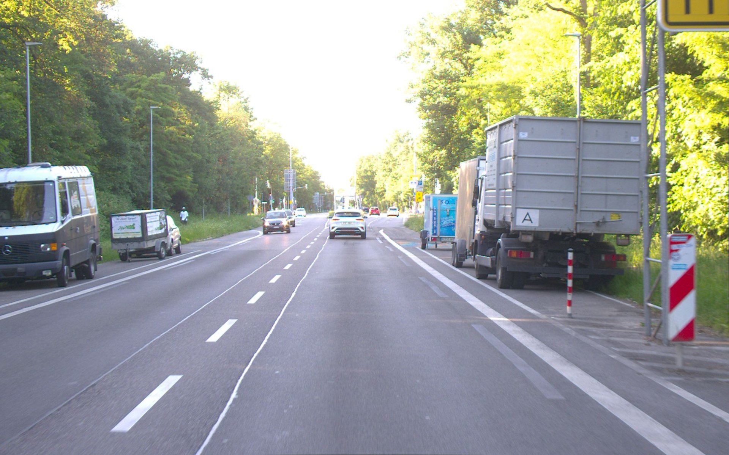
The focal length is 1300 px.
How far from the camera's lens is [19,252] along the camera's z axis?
27364mm

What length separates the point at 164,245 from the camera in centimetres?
4287

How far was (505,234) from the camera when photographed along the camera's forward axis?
1106 inches

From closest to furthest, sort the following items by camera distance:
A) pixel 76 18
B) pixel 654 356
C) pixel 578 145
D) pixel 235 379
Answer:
pixel 235 379
pixel 654 356
pixel 578 145
pixel 76 18

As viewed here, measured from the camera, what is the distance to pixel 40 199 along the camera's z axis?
29.1 metres

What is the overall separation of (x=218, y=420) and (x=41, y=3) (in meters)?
49.2

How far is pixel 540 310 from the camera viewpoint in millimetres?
19683

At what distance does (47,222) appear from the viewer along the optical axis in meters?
27.8

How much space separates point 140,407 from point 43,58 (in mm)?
48961

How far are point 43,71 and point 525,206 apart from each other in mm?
37251

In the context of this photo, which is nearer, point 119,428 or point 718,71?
point 119,428

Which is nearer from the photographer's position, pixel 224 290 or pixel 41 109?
pixel 224 290

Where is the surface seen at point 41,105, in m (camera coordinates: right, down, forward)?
(-12.89, -4.69, 52.43)

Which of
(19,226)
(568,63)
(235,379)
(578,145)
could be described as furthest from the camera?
(568,63)

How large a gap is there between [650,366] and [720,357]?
5.24 ft

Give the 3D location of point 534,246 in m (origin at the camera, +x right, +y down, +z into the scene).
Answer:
(3.27, 0.44, 24.71)

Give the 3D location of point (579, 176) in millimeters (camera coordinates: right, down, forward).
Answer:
(3878, -833, 23200)

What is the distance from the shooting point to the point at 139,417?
9.40 metres

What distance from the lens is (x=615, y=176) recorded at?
2320 centimetres

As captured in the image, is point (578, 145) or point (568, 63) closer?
point (578, 145)

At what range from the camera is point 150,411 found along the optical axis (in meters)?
9.64

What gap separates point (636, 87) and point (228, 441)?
32257mm

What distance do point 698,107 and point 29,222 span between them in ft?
64.3
